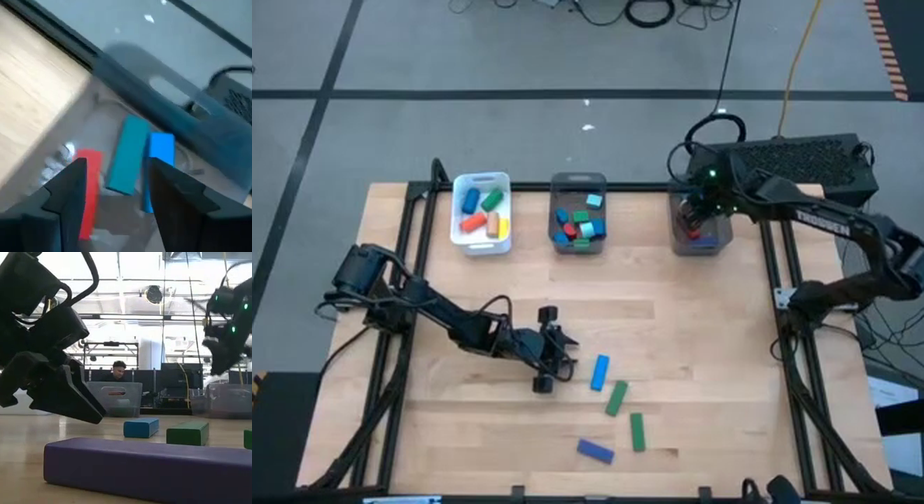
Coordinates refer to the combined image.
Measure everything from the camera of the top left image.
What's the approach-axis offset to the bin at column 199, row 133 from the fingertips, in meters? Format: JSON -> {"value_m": 0.094}
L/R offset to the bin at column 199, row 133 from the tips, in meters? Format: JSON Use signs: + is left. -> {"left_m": -0.084}
